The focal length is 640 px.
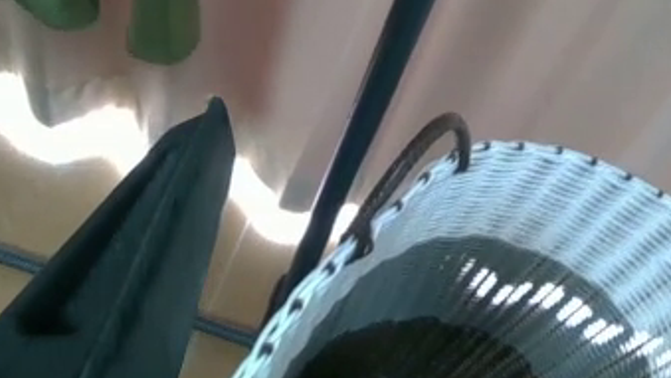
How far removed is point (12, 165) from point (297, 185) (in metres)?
0.350

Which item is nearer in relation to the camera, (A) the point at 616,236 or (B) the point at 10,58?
(A) the point at 616,236

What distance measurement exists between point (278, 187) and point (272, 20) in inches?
10.72

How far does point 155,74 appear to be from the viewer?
2.676 feet

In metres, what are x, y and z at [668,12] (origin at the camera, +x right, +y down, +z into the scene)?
(0.339, -0.180, 0.609)

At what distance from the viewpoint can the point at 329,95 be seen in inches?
31.23

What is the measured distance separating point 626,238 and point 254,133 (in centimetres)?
49.3

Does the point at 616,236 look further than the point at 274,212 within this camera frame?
No

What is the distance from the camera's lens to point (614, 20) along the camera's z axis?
0.631 meters

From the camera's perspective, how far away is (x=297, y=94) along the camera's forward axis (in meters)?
0.803

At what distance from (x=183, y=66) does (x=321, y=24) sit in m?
0.190

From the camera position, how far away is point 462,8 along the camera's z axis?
25.89 inches

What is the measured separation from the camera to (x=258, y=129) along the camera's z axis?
2.833 ft

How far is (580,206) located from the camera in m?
0.575

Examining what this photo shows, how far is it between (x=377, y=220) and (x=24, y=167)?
596 mm

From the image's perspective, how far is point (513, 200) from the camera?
23.59 inches

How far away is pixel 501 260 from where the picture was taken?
661 mm

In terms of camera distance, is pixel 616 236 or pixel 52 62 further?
pixel 52 62

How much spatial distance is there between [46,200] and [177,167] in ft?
2.533

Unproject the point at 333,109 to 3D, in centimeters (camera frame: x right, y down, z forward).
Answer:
(0.0, -9.9, 81.0)

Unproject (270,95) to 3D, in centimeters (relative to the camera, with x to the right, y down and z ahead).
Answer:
(-7.8, -11.6, 81.6)
